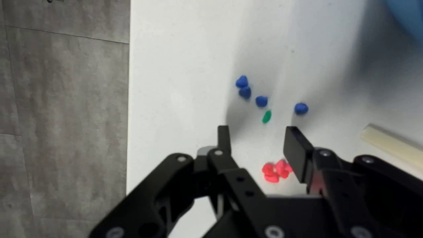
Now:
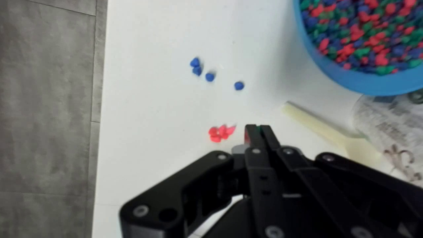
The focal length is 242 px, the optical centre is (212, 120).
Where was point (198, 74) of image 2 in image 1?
[246, 96]
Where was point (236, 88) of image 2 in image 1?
[297, 112]
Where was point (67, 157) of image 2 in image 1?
[105, 183]
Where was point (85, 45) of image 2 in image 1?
[120, 72]
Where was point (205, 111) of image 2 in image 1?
[256, 145]
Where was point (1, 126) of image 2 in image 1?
[46, 155]
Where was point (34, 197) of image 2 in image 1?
[76, 223]
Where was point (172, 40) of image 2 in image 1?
[211, 56]
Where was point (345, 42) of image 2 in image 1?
out of view
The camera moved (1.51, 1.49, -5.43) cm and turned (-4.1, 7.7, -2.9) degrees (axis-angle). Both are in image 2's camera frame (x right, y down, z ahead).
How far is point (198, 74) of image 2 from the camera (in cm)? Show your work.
Same point in image 1: (246, 96)
Lens distortion: small
Corrected for the turn = (246, 96) rotated by (4.1, -7.7, 2.9) degrees = (215, 80)
Parallax in x = 215 - 198 = 17 px
Pixels from centre = 215 - 212 = 3 px
Depth = (focal length * move right - pixels from centre * move ahead) / parallax = (242 * 1.51 - 3 * (-5.43)) / 17 = (365.42 - (-16.29)) / 17 = 381.71 / 17 = 22.5 cm
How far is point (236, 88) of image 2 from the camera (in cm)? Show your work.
Same point in image 1: (297, 112)
Lens distortion: small
Corrected for the turn = (297, 112) rotated by (4.1, -7.7, 2.9) degrees = (263, 99)
Parallax in x = 263 - 236 = 27 px
Pixels from centre = 263 - 212 = 51 px
Depth = (focal length * move right - pixels from centre * move ahead) / parallax = (242 * 1.51 - 51 * (-5.43)) / 27 = (365.42 - (-276.93)) / 27 = 642.35 / 27 = 23.8 cm
